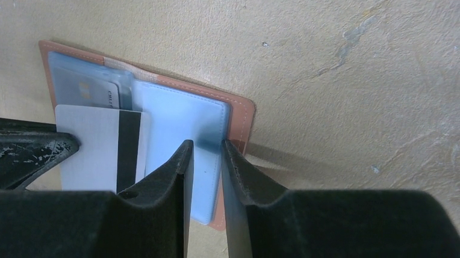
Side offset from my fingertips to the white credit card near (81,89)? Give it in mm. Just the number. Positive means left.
84
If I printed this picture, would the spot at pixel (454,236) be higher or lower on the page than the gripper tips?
lower
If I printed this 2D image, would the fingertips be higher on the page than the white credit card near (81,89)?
no
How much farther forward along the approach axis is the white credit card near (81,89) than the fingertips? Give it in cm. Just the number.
4.2
